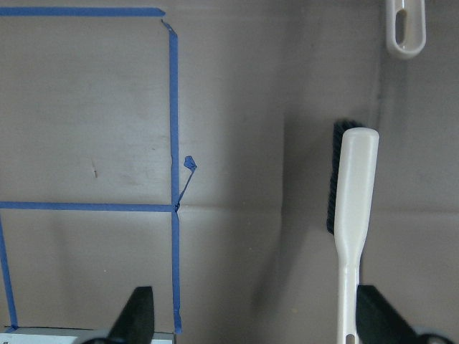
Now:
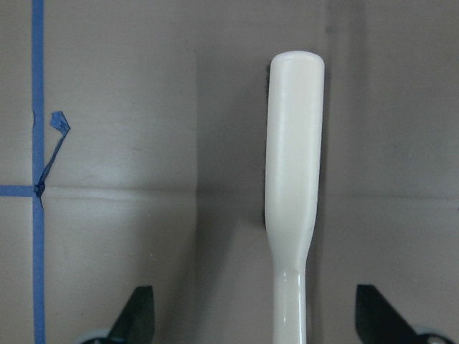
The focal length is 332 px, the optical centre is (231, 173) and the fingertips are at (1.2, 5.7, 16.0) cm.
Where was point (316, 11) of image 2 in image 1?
[371, 84]
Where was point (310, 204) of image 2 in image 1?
[364, 224]
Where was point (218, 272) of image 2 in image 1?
[295, 260]
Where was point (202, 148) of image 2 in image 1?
[286, 178]
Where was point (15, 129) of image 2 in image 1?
[161, 168]
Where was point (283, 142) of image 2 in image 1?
[349, 187]
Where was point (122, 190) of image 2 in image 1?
[231, 206]
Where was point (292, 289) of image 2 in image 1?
[350, 277]
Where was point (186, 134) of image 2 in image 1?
[275, 169]
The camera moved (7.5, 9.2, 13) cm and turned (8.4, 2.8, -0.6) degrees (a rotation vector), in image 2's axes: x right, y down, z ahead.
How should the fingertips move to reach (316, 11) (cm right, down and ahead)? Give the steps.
Match in image 1: (371, 84)
Lens distortion: small
Corrected for the turn = (371, 84) rotated by (-8.4, -2.8, 0.6) degrees = (349, 137)
Parallax in y = 137 − 11 = 126 px
Pixels from centre = 137 − 173 = -36 px
Depth = (focal length × move down − pixels from centre × move ahead) / parallax = (332 × 9.2 − (-36) × 13) / 126 = (3054.4 − (-468)) / 126 = 3522.4 / 126 = 28.0 cm
Right of the camera = (x − centre x) × depth / focal length = (316 − 231) × 28.0 / 332 = 7.2 cm
Down from the camera = (y − centre y) × depth / focal length = (11 − 173) × 28.0 / 332 = -13.7 cm
Offset = (right, down, depth) − fingertips = (7.2, -13.7, 28.0) − (1.2, 5.7, 16.0) = (6.0, -19.4, 12.0) cm
Between the fingers? no
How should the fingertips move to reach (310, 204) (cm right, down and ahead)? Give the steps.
Match in image 1: (364, 224)
Lens distortion: small
Corrected for the turn = (364, 224) rotated by (-8.4, -2.8, 0.6) degrees = (349, 275)
Parallax in y = 275 − 204 = 71 px
Pixels from centre = 275 − 173 = 102 px
Depth = (focal length × move down − pixels from centre × move ahead) / parallax = (332 × 9.2 − 102 × 13) / 71 = (3054.4 − 1326) / 71 = 1728.4 / 71 = 24.3 cm
Right of the camera = (x − centre x) × depth / focal length = (310 − 231) × 24.3 / 332 = 5.8 cm
Down from the camera = (y − centre y) × depth / focal length = (204 − 173) × 24.3 / 332 = 2.3 cm
Offset = (right, down, depth) − fingertips = (5.8, 2.3, 24.3) − (1.2, 5.7, 16.0) = (4.6, -3.4, 8.3) cm
Between the fingers? no
